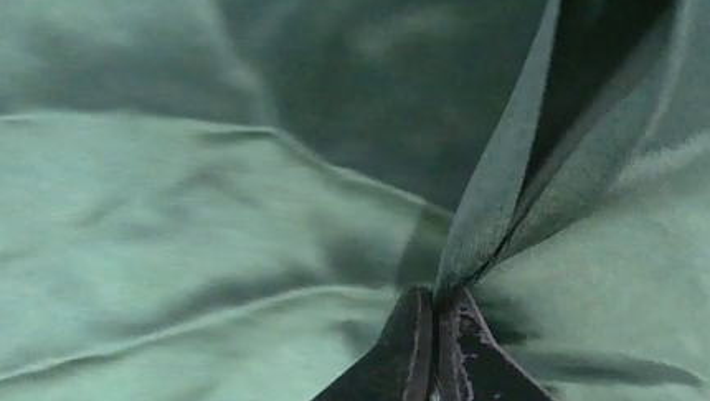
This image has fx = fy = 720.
Tell me the distance from the viewpoint to pixel (56, 312). Use cm. A rough figure will do. -> 20
From the camera, how far is pixel (519, 220), in cm? A rough figure will do. -> 17
How far from pixel (56, 312) is pixel (519, 220), in cm? A rough figure will do. -> 13
Looking at this photo, what's the depth of pixel (440, 137), in cm? A rough figure will do. -> 17
